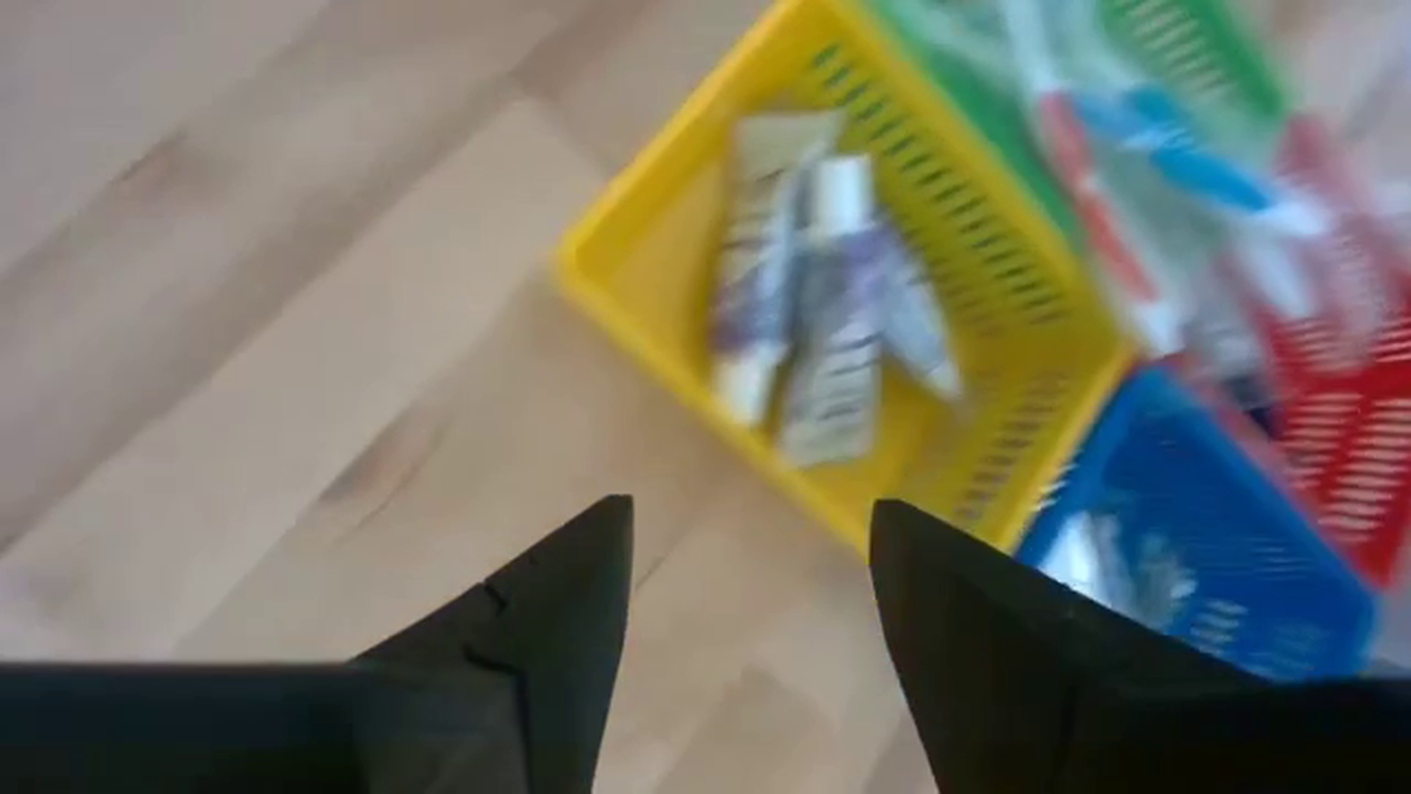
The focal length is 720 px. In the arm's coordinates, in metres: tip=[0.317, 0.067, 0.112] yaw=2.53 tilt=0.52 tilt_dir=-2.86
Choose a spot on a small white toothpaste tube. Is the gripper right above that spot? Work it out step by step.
Small white toothpaste tube: at (830, 400)
Spot straight below the gripper: (598, 476)
Offset right in the image: about 0.071 m
Offset up in the image: about 0.024 m
Image right, in the arm's axes = (cos(yaw), sin(yaw)) = (cos(2.53), sin(2.53)) = (-0.819, 0.574)
Image up, in the arm's axes = (-sin(yaw), cos(yaw)) = (-0.574, -0.819)
Move = offset right * image right + offset up * image up = 0.071 * (-0.819, 0.574) + 0.024 * (-0.574, -0.819) = (-0.072, 0.021) m
Goal = tip + move = (0.317, 0.067) + (-0.072, 0.021) = (0.245, 0.088) m
Length of the move = sqrt((-0.072)^2 + 0.021^2) = 0.075 m
Lined up (within 0.02 m)? 0.075 >= 0.02, so no
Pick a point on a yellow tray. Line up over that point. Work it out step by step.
Yellow tray: at (966, 462)
Spot straight below the gripper: (598, 476)
Offset right in the image: about 0.119 m
Offset up in the image: about 0.004 m
Image right, in the arm's axes = (cos(yaw), sin(yaw)) = (cos(2.53), sin(2.53)) = (-0.819, 0.574)
Image up, in the arm's axes = (-sin(yaw), cos(yaw)) = (-0.574, -0.819)
Move = offset right * image right + offset up * image up = 0.119 * (-0.819, 0.574) + 0.004 * (-0.574, -0.819) = (-0.100, 0.065) m
Goal = tip + move = (0.317, 0.067) + (-0.100, 0.065) = (0.217, 0.132) m
Length of the move = sqrt((-0.100)^2 + 0.065^2) = 0.119 m
Lined up before the move (within 0.02 m)? 0.119 >= 0.02, so no
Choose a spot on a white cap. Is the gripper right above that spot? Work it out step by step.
White cap: at (841, 217)
Spot straight below the gripper: (598, 476)
Offset right in the image: about 0.066 m
Offset up in the image: about 0.079 m
Image right, in the arm's axes = (cos(yaw), sin(yaw)) = (cos(2.53), sin(2.53)) = (-0.819, 0.574)
Image up, in the arm's axes = (-sin(yaw), cos(yaw)) = (-0.574, -0.819)
Move = offset right * image right + offset up * image up = 0.066 * (-0.819, 0.574) + 0.079 * (-0.574, -0.819) = (-0.099, -0.027) m
Goal = tip + move = (0.317, 0.067) + (-0.099, -0.027) = (0.218, 0.040) m
Length of the move = sqrt((-0.099)^2 + (-0.027)^2) = 0.103 m
Lined up (within 0.02 m)? 0.103 >= 0.02, so no
